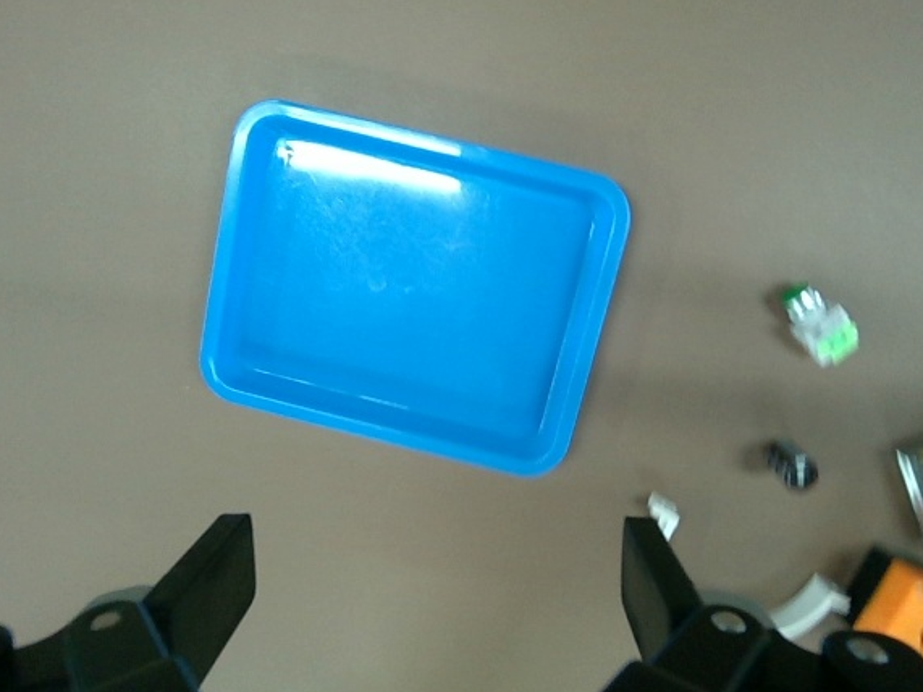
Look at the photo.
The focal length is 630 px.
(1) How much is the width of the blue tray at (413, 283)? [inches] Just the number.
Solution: 13.1
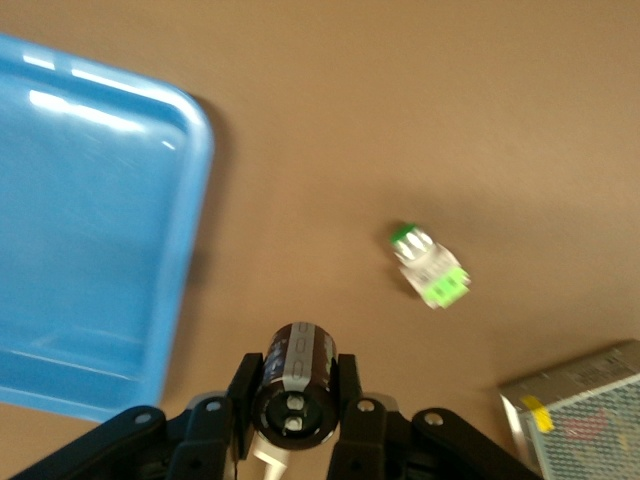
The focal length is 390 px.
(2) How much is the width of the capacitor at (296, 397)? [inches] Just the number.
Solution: 1.0
